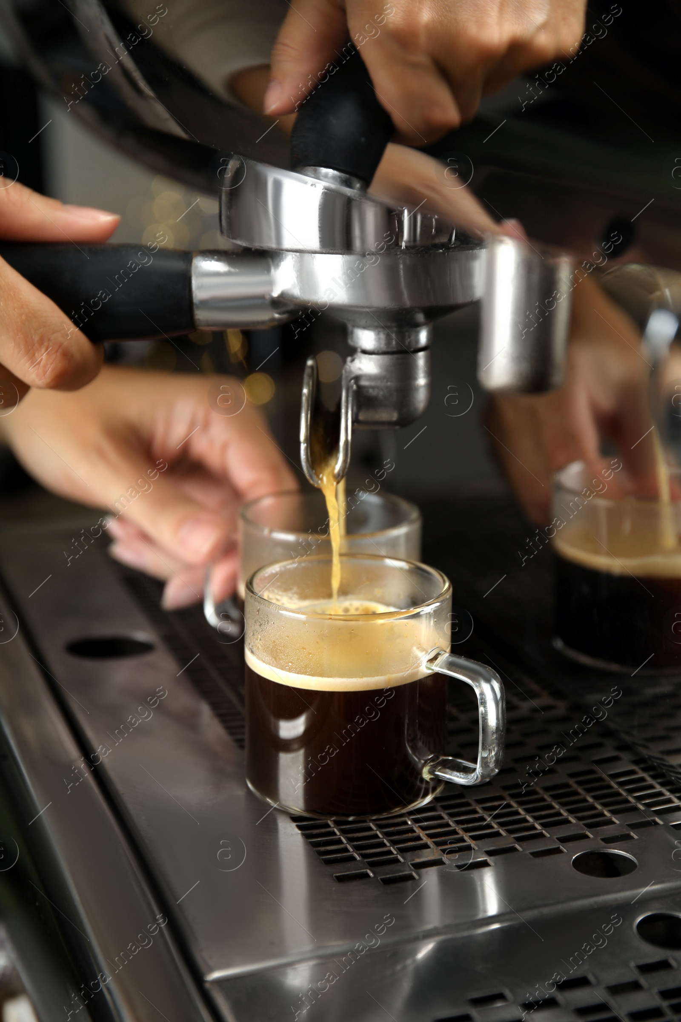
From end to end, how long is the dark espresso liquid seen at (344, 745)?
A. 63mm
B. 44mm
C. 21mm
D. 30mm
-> A.
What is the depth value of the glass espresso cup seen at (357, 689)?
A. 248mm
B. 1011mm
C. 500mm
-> C.
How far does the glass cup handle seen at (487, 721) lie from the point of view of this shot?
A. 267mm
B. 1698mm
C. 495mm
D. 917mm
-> C.
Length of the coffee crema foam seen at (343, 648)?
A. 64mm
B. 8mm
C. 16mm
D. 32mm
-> A.
